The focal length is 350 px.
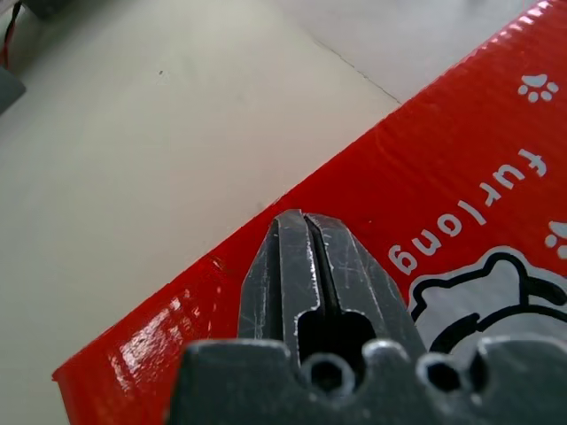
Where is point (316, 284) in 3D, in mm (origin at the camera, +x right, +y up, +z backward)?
(7, -13, -66)

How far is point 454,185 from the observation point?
0.11 metres

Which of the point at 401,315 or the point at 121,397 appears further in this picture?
the point at 121,397

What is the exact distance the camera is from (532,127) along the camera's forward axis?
0.12 metres

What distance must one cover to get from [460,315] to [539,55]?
99 millimetres

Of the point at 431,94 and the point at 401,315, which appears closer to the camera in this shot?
the point at 401,315

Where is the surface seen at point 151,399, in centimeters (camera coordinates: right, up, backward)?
(-3.7, -5.4, -10.1)

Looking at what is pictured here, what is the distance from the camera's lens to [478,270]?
0.337 feet

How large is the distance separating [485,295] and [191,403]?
0.09 meters

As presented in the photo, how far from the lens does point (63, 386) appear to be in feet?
0.35

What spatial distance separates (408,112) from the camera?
4.90 inches

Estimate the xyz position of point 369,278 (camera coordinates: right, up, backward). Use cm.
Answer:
(1.8, -1.3, -6.8)

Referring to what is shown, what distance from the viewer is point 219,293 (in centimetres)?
11.4

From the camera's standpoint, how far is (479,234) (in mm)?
105

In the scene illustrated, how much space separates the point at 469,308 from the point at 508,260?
1.8 cm

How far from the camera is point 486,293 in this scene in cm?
10.1

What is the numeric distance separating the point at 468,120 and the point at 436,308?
0.07 meters

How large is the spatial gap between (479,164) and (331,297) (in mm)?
80

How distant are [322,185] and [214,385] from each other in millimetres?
82

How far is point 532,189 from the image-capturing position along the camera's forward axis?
0.353 ft

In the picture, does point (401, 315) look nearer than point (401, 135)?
Yes
